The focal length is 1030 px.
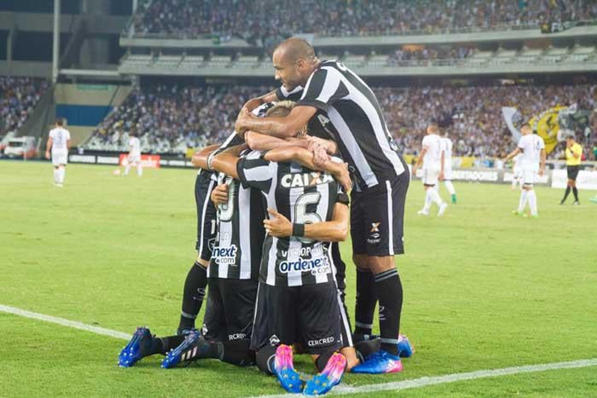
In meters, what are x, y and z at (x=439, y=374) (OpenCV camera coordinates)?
(0.95, 1.18, 6.96)

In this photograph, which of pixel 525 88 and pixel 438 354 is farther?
pixel 525 88

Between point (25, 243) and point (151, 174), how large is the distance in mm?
33450

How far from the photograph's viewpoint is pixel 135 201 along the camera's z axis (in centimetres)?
2723

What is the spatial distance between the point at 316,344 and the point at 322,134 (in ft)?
5.25

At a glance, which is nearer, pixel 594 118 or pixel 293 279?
pixel 293 279

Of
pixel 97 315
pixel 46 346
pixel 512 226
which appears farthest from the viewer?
pixel 512 226

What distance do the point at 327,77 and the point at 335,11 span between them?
6724 centimetres

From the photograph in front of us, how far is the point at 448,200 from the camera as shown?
31.4 meters

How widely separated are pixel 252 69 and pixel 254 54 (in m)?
2.87

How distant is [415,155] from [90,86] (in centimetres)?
2895

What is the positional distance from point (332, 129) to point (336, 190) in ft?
2.46

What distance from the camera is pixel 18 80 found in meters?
78.5

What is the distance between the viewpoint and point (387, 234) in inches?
293

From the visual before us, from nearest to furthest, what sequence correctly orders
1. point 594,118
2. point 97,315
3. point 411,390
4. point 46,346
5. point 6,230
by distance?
point 411,390
point 46,346
point 97,315
point 6,230
point 594,118

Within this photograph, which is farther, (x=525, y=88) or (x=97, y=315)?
(x=525, y=88)

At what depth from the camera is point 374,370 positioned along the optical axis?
7.01 metres

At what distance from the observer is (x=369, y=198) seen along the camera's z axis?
748 centimetres

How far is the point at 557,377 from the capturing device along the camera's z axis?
6.93 metres

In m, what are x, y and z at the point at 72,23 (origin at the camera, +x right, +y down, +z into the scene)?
(-17.17, -13.30, 78.50)

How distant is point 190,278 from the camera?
26.1 ft

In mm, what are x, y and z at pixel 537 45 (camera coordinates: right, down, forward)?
(14286, -9143, 61750)

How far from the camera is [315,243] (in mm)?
6758
